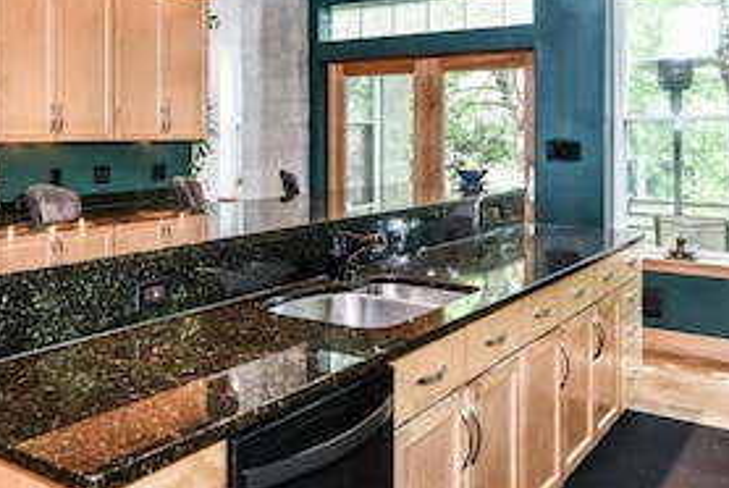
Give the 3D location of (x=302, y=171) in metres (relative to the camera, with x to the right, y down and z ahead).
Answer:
(-0.60, -0.68, 7.55)

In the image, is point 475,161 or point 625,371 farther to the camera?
point 475,161

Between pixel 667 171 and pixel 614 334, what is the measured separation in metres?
2.56

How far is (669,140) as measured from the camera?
6130 mm

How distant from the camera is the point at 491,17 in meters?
6.61

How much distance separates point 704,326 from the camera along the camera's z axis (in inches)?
233

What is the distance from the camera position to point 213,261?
93.8 inches

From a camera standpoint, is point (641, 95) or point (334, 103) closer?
point (641, 95)

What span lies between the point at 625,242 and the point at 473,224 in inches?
28.2

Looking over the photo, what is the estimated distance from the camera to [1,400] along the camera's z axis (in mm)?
1490

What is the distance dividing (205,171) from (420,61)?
7.40 feet

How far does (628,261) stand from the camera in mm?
4215

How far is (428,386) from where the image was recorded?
7.23 ft

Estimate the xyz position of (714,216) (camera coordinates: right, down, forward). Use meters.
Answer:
(2.35, -0.21, 6.06)

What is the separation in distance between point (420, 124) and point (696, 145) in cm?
207

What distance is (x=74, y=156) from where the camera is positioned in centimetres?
524

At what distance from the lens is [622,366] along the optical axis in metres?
4.22

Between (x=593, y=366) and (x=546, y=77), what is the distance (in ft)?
10.7

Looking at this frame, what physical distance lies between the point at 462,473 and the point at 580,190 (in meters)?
4.27

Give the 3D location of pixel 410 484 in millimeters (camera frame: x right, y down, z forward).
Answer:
(102, 599, 2148)

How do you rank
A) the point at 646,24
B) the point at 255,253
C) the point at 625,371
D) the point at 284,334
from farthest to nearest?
the point at 646,24 > the point at 625,371 > the point at 255,253 > the point at 284,334

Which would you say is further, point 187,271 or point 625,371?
point 625,371

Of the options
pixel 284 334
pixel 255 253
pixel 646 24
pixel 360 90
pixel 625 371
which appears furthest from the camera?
pixel 360 90
